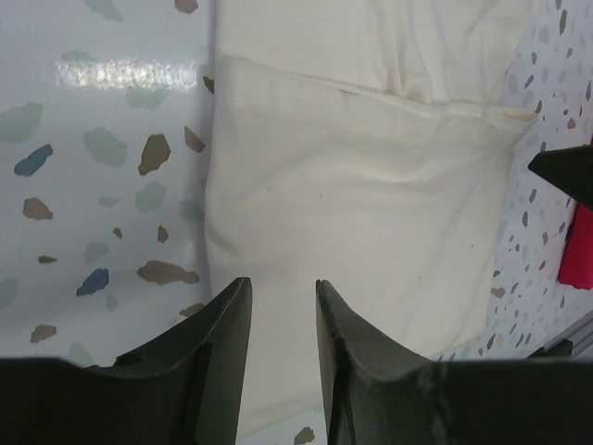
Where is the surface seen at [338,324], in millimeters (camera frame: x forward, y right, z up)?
(94, 9, -26)

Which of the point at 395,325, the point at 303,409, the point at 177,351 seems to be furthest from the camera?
the point at 395,325

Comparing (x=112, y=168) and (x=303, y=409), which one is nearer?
(x=112, y=168)

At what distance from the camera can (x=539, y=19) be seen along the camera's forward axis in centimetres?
31.3

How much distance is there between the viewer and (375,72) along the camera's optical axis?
227mm

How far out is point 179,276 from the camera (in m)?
0.187

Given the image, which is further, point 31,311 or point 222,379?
point 31,311

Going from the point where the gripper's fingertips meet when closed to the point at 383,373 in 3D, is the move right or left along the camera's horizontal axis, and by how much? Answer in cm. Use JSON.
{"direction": "right", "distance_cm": 1.7}

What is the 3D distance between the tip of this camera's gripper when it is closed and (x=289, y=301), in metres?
0.085

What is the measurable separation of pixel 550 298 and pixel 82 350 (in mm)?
524

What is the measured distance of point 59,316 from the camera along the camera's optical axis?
0.160 m

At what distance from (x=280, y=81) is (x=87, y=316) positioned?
14.9 centimetres

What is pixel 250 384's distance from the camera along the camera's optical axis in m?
0.224

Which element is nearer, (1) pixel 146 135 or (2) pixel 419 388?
(2) pixel 419 388

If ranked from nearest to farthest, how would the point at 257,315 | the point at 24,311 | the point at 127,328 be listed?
the point at 24,311, the point at 127,328, the point at 257,315

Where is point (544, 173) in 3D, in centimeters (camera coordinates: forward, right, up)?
(25.3, 17.1, 3.7)

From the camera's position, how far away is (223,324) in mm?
95

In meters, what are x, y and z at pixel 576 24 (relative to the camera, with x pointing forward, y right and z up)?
(0.349, 0.267, 0.196)

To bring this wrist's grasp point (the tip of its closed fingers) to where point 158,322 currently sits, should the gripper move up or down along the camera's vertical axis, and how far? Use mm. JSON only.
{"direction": "down", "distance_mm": 26}

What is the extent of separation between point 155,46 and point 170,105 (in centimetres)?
2.5

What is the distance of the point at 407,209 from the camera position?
27.2cm

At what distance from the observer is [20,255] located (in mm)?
147

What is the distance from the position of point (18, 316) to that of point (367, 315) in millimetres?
211

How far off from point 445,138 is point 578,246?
0.984ft

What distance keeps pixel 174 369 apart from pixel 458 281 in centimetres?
32.0

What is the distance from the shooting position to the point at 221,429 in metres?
0.089

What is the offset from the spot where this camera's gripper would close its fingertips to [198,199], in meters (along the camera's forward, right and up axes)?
(0.035, -0.045, 0.037)
